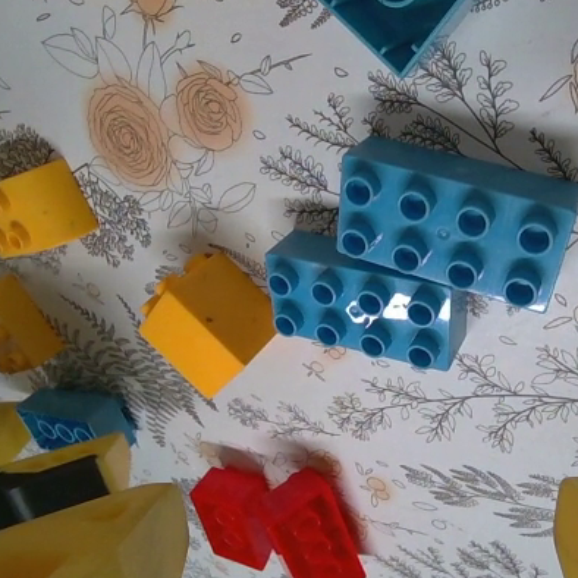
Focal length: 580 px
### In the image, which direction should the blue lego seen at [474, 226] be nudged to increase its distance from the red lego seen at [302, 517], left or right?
Right

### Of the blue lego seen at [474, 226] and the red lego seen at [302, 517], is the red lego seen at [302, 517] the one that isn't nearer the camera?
Yes

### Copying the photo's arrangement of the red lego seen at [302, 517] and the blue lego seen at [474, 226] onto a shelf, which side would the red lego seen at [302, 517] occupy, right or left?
Left

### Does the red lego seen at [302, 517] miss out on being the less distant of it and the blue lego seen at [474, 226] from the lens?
Yes

